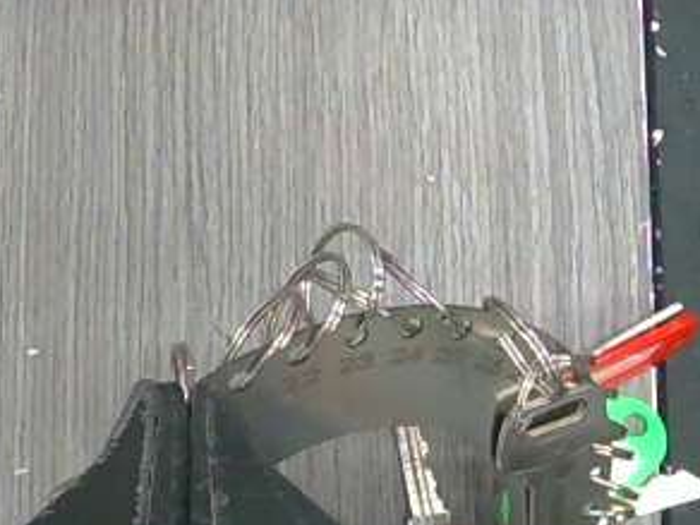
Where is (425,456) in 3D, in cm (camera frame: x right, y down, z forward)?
(1.9, 5.2, 25.4)

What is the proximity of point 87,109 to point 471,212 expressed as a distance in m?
0.116

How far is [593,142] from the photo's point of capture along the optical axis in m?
0.268

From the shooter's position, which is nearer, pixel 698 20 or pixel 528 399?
pixel 528 399

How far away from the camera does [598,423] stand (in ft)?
0.597

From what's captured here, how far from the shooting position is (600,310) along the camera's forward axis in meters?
0.261

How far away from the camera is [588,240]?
0.865ft

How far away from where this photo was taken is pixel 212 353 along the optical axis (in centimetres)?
26.2

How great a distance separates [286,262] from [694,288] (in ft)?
0.352

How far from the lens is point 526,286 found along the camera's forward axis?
0.262m

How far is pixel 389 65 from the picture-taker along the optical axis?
0.896ft

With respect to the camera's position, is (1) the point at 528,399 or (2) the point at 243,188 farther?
(2) the point at 243,188

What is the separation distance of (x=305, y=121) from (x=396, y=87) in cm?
2.7

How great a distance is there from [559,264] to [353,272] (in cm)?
5.5

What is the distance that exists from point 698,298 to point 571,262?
33 mm

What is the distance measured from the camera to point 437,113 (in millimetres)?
271

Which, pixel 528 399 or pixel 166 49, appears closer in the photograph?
pixel 528 399

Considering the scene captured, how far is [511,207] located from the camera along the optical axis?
0.872 ft

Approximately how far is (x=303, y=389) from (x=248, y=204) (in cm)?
10.2

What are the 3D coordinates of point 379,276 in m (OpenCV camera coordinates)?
(0.007, 0.004, 0.252)

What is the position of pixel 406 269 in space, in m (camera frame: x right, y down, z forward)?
(0.015, 0.002, 0.264)
